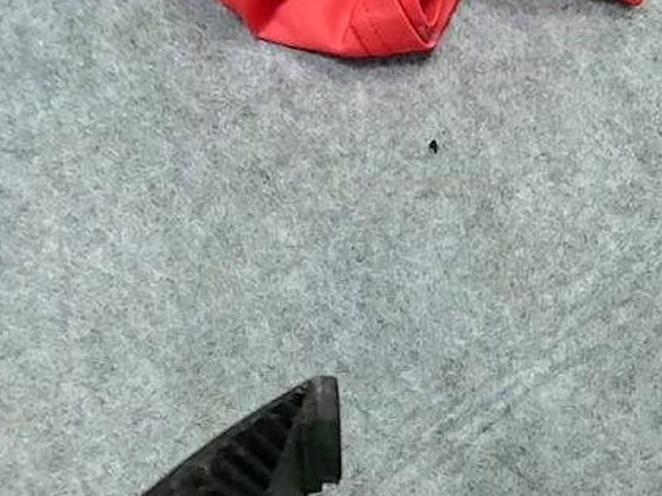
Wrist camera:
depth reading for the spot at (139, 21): 31 cm
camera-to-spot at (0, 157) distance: 30 cm
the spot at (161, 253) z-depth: 28 cm
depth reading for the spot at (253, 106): 29 cm
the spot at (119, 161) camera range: 29 cm
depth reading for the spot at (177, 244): 28 cm
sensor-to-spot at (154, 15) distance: 31 cm
